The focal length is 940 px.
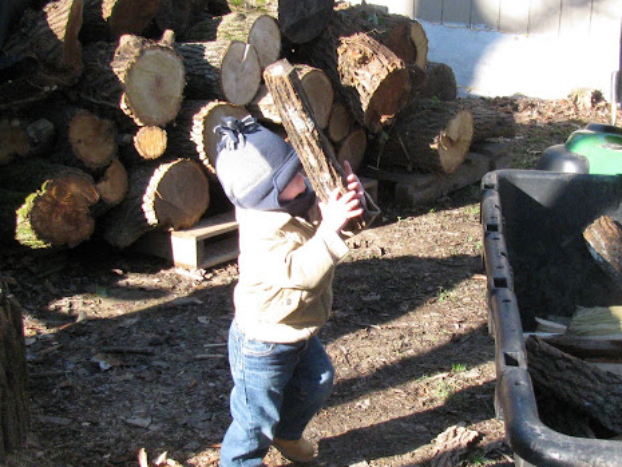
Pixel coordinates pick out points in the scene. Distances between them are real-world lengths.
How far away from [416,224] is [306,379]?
2.86 metres

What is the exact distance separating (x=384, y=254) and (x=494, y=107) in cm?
325

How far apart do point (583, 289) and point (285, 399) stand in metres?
1.14

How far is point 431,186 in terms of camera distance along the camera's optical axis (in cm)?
610

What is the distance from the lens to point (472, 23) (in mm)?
8700

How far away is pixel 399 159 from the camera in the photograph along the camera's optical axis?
20.1 ft

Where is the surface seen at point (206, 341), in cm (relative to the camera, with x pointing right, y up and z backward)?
(-46, -48, -419)

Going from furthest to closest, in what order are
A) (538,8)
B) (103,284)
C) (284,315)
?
(538,8) → (103,284) → (284,315)

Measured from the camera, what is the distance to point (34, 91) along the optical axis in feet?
15.4

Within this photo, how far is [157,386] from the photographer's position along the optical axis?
12.5ft

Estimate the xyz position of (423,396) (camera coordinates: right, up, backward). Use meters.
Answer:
(0.45, -0.66, -3.77)

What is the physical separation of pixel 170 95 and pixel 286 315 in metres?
2.33

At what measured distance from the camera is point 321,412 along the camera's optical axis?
3.64m

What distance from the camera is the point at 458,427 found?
3.43 m

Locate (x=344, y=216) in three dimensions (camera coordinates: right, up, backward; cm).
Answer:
(9, 5, -259)

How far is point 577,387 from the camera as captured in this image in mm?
2257

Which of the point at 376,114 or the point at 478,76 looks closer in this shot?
the point at 376,114

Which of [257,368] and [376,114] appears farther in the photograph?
[376,114]

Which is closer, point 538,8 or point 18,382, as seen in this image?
point 18,382

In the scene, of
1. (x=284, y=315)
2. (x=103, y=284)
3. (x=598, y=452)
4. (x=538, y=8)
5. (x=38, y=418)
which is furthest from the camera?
(x=538, y=8)

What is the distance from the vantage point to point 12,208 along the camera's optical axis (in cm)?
452

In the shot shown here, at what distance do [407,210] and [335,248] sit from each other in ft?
11.2

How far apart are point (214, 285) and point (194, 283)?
10 centimetres
